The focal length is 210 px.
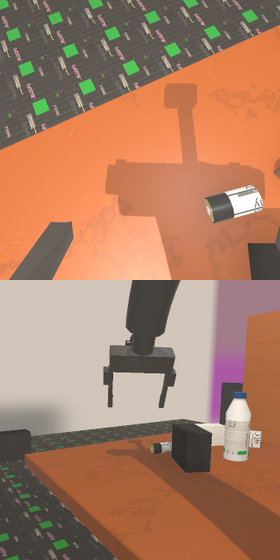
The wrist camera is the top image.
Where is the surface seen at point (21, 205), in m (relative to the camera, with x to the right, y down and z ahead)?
(-0.128, 0.070, 0.241)

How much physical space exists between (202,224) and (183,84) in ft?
0.548

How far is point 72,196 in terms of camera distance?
9.38 inches

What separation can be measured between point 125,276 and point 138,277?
0.013 metres

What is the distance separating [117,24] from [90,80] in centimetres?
45.7

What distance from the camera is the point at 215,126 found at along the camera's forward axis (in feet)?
0.807

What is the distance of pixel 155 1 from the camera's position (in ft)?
4.848

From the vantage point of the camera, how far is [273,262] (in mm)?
159

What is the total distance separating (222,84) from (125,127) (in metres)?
0.134

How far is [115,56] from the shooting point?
1.375 meters

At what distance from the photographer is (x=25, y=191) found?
245 millimetres

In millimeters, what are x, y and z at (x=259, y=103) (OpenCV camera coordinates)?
(147, -45, 249)

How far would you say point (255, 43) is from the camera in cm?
27.4

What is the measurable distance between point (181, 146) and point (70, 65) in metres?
1.327

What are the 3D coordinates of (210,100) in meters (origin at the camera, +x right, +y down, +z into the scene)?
(0.088, -0.049, 0.256)

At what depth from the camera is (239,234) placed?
0.693 ft

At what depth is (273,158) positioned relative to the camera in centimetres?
22.9
